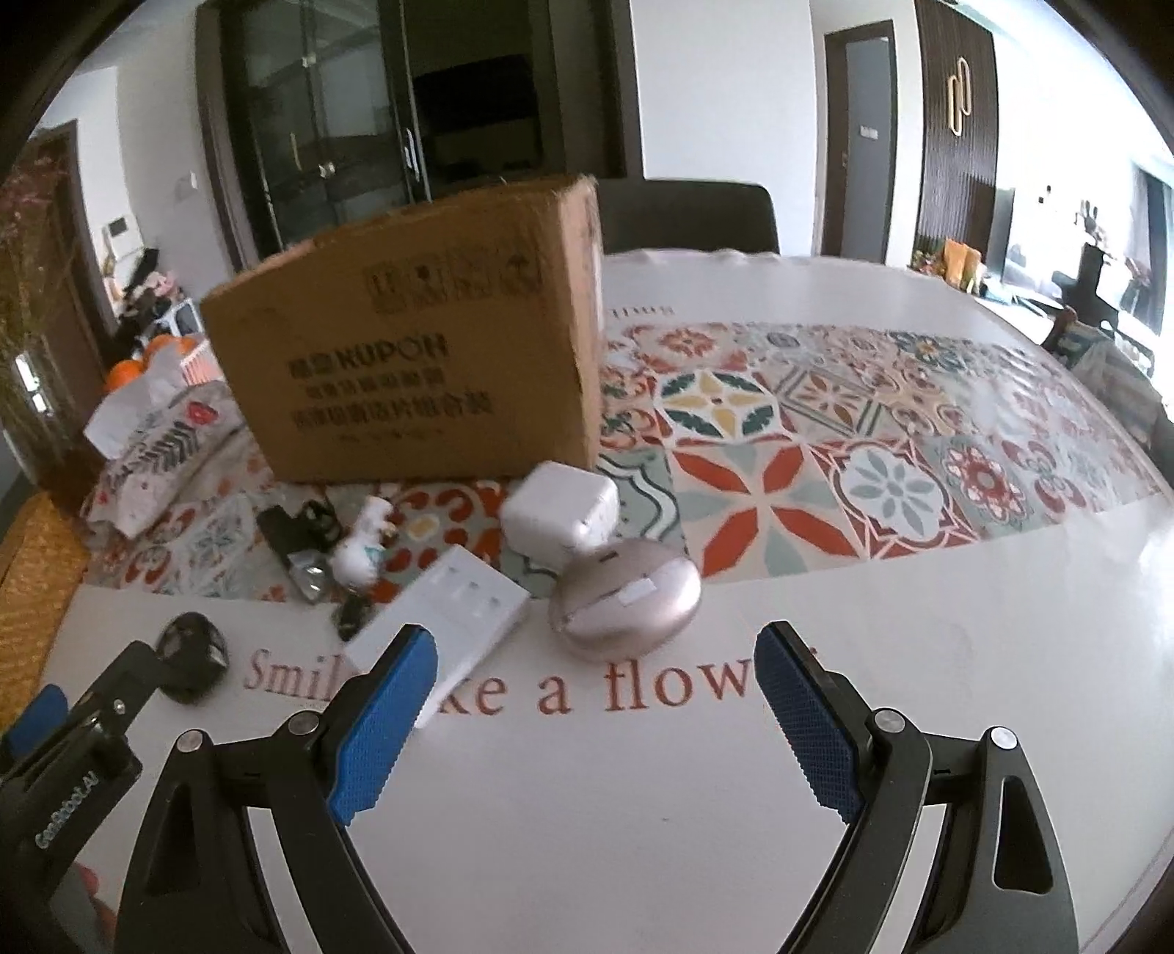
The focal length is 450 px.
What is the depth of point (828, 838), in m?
0.111
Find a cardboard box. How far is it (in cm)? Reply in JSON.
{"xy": [422, 339], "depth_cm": 19.0}
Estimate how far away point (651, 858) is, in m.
0.117
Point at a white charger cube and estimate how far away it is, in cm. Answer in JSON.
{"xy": [564, 511], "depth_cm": 19.6}
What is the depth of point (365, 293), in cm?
17.2
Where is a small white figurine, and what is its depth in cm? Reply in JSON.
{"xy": [356, 561], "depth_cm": 19.3}
